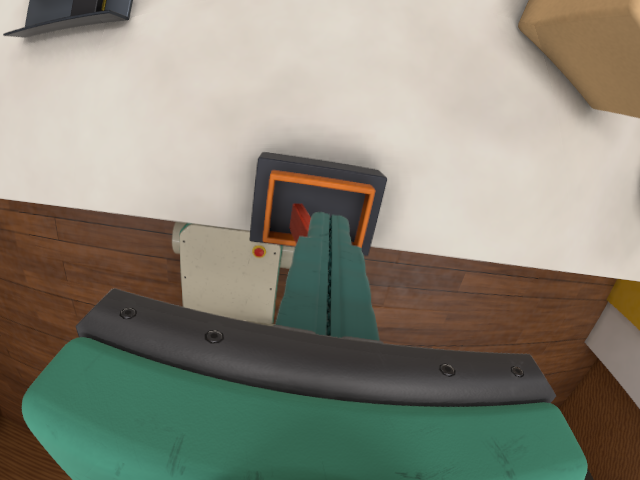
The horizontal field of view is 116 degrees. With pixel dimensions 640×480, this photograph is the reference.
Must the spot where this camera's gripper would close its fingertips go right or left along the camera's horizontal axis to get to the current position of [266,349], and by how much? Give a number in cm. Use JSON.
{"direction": "left", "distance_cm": 1.7}

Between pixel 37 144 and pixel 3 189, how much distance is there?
0.387ft

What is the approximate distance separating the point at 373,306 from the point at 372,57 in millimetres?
1272

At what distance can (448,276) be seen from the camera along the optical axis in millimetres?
1403

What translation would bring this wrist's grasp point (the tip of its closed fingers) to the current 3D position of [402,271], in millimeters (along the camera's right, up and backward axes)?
(361, -146, -1163)

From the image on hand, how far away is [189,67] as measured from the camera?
0.28 meters

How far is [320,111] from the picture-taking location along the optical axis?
1.024ft

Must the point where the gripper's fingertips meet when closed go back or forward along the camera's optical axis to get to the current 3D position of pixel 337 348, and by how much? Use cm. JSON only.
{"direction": "back", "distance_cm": 13.4}

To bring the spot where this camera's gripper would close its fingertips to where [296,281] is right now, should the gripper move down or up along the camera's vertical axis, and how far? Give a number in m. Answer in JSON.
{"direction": "down", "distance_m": 0.022}

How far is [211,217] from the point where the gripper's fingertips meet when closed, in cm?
19.7

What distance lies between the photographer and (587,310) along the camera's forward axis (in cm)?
164.4

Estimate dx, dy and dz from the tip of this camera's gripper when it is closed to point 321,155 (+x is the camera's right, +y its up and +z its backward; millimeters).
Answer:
(-3, 85, -124)

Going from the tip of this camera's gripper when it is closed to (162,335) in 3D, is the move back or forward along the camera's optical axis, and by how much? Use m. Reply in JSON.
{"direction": "back", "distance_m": 0.142}

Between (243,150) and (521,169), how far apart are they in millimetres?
346

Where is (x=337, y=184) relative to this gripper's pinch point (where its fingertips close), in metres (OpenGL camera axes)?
(0.011, 0.045, -0.082)

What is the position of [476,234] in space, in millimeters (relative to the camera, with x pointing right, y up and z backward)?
(207, 7, -385)

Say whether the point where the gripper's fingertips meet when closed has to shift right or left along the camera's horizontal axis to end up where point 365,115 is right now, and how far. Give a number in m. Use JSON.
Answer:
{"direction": "right", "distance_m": 0.043}

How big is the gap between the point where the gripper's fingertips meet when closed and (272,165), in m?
0.12

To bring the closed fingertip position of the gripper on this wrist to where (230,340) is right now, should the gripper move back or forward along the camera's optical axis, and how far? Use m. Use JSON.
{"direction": "back", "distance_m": 0.138}

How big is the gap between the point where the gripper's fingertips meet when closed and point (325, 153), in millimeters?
151
